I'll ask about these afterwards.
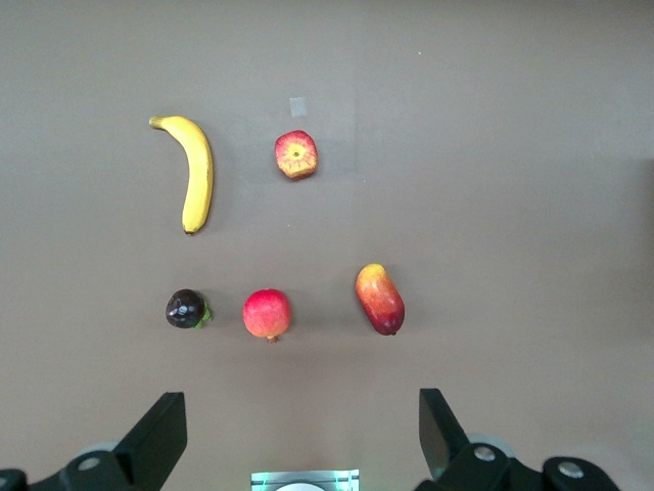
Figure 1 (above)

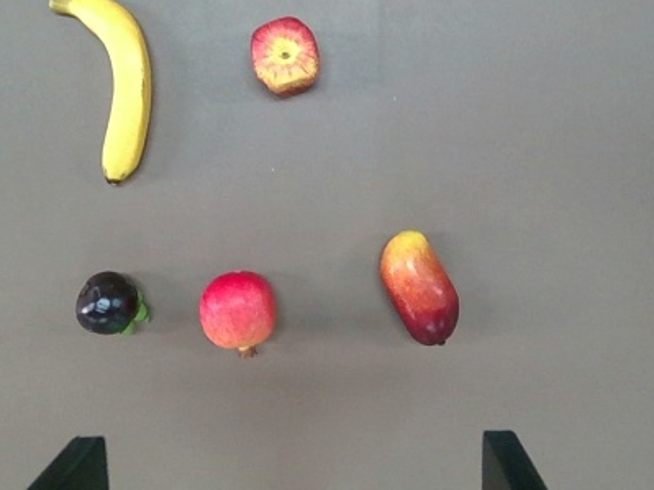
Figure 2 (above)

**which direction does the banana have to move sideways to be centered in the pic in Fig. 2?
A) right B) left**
A) right

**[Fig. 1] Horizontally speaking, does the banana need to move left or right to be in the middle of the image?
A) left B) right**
B) right

